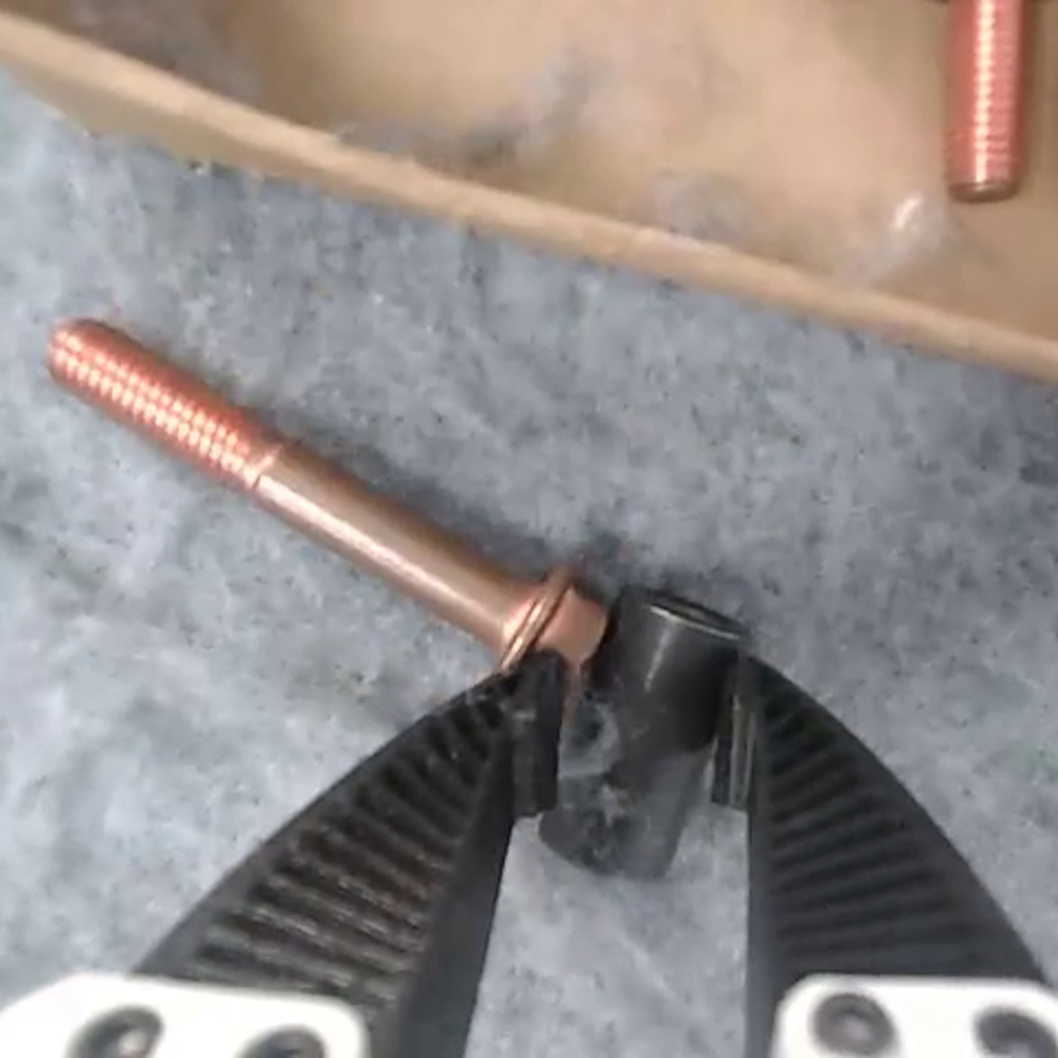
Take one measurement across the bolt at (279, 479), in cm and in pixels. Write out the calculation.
Physical size: about 7.4 cm
Opposite edges: (49, 355), (595, 649)
Size in the image = sqrt((595 - 49)^2 + (649 - 355)^2) = 620 px
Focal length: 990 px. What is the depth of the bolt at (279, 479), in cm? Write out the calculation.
Distance from the camera = focal length * physical size / size in the image = 990 * 7.4 / 620 = 11.8 cm
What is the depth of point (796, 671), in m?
0.134
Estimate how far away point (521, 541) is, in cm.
12.9
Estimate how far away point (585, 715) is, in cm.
12.1
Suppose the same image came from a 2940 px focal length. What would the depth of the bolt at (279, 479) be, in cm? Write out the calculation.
Distance from the camera = focal length * physical size / size in the image = 2940 * 7.4 / 620 = 35.1 cm
